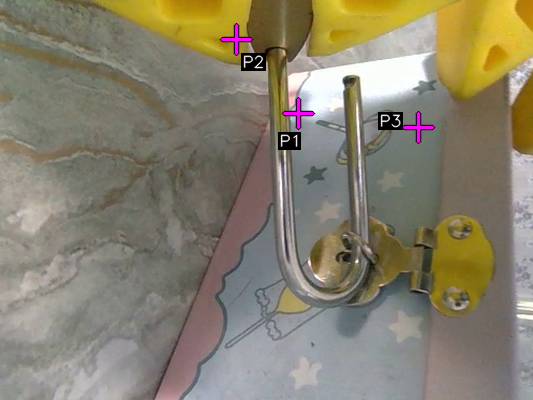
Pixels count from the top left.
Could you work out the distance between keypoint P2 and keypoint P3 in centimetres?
around 6.0 cm
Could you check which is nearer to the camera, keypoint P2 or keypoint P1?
keypoint P2
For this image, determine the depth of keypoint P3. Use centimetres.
around 11.5 cm
